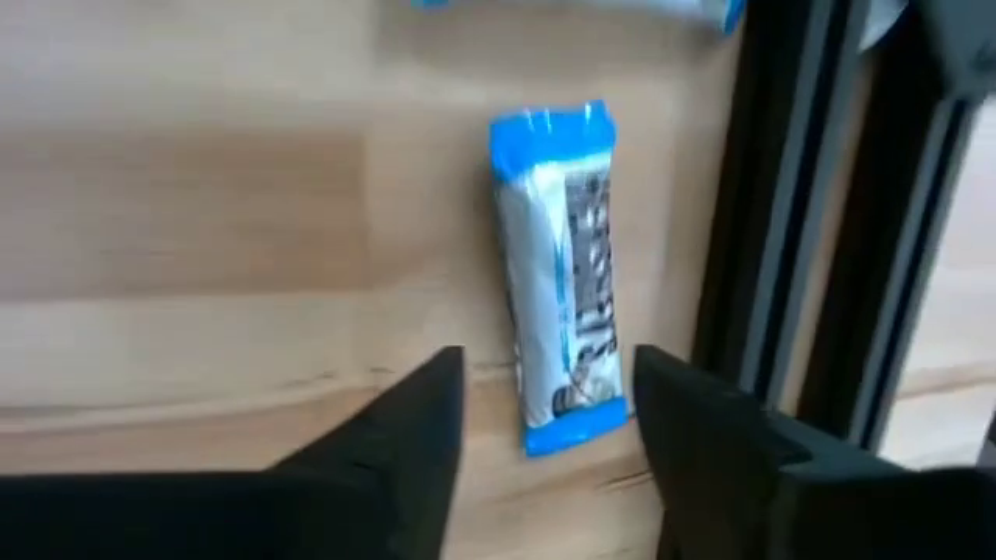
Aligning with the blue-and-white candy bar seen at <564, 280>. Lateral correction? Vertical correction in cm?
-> Right 0.3 centimeters and up 1.1 centimeters.
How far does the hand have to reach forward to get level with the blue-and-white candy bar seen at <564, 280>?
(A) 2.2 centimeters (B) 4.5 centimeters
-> A
